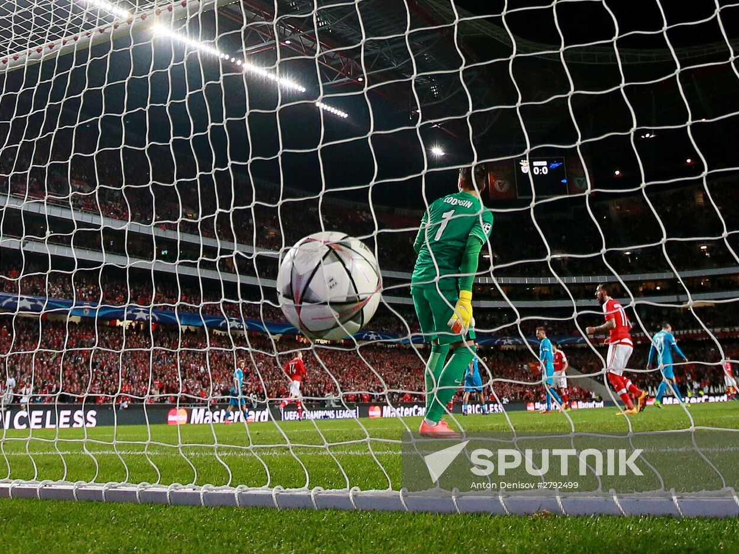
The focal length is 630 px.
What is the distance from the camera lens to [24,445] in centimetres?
663

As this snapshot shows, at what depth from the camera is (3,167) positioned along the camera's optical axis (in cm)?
1831

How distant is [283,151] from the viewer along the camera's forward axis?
3.67m

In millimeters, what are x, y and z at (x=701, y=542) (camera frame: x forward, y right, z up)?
(1736, 923, -739)

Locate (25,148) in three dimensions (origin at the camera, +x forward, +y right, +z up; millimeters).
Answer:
(18258, -10011, 3755)

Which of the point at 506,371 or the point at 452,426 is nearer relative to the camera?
the point at 452,426

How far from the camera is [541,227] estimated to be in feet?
85.7

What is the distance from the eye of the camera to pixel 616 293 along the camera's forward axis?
25243 millimetres

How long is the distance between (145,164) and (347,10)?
999 cm

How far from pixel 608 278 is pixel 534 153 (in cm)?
562

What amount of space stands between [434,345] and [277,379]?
16.4 meters

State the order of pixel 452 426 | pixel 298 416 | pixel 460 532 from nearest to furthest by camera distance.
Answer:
pixel 460 532
pixel 452 426
pixel 298 416

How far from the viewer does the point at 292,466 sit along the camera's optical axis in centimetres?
370

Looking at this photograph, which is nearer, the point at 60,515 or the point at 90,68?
the point at 60,515

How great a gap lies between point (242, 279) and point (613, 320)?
15.2m

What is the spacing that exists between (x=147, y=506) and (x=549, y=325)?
23.9 metres

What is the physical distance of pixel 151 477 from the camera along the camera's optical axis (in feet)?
11.0

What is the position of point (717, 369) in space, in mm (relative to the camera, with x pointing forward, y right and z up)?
(21532, 12024, -3198)

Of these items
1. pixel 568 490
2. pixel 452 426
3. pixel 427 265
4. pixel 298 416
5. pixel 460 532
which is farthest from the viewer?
pixel 298 416

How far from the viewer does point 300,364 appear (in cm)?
1168

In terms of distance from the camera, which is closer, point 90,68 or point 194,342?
point 90,68

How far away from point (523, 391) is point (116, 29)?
19.1 m

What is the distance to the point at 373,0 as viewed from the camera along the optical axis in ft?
48.8
